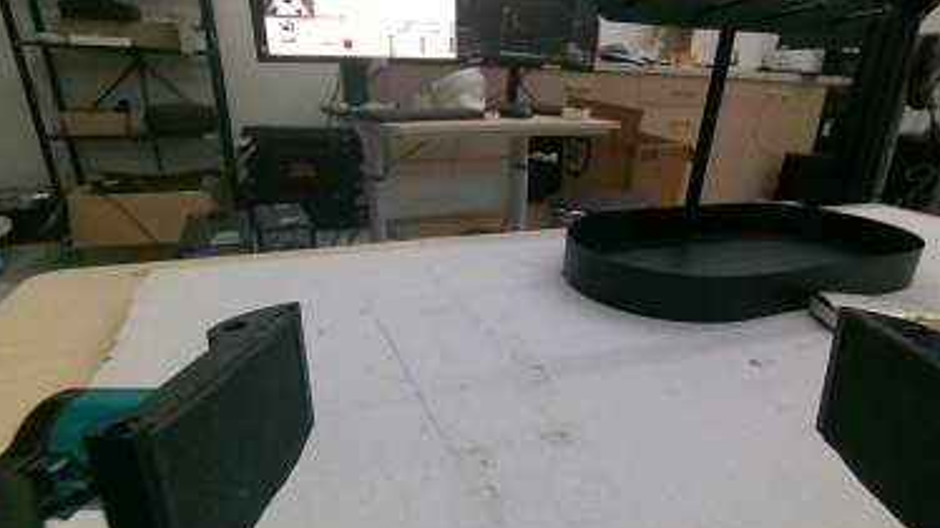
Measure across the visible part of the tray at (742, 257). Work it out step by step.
Physical size ≈ 26.5 cm
Edge pixels: (564, 262), (918, 262)
Size in pixels = 918 - 564 = 354 px
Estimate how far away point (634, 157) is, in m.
2.268
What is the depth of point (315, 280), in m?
0.399
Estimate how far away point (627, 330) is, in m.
0.336
